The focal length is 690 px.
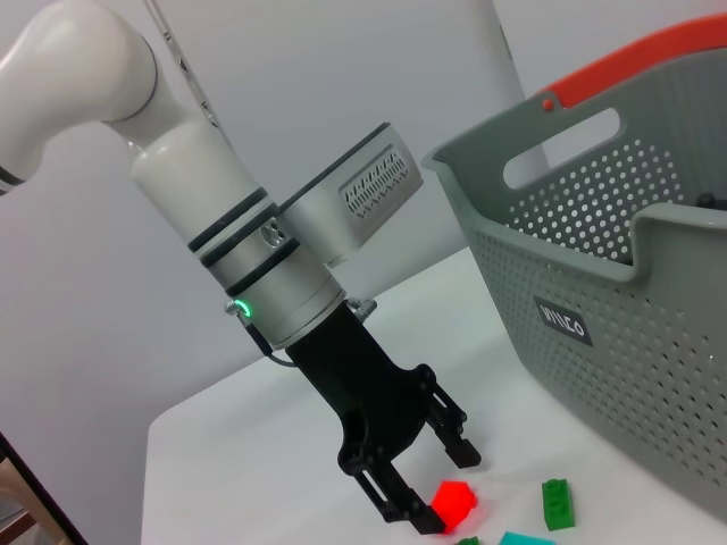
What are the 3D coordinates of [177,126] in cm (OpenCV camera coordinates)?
(-11.3, -8.7, 40.6)

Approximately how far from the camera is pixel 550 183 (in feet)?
1.88

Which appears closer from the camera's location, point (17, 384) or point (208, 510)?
point (208, 510)

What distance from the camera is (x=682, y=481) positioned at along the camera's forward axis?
15.00 inches

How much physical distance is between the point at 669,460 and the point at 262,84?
1.826 ft

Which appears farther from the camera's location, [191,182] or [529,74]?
[529,74]

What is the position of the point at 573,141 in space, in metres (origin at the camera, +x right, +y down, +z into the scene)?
(0.238, -0.158, 0.812)

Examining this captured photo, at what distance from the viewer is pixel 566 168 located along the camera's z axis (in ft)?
1.88

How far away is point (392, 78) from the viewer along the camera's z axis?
2.559ft

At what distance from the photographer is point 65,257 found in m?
0.76

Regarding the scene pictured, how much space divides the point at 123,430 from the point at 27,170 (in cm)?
51.2

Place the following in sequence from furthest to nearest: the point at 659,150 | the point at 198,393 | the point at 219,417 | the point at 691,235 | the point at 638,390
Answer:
the point at 198,393, the point at 219,417, the point at 659,150, the point at 638,390, the point at 691,235

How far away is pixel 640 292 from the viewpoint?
315 mm

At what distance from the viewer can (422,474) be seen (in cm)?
50.9

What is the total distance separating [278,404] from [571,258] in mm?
427

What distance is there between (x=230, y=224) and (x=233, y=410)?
384mm

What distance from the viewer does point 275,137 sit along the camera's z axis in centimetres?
77.0

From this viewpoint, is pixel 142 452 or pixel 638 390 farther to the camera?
pixel 142 452

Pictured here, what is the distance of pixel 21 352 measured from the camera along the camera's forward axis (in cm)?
78.9

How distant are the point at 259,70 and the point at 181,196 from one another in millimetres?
384

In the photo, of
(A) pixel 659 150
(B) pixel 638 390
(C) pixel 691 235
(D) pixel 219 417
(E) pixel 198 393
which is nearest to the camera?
(C) pixel 691 235

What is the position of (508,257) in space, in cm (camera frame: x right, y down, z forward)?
(8.8, -1.2, 43.8)

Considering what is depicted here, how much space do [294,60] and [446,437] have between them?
1.499 ft
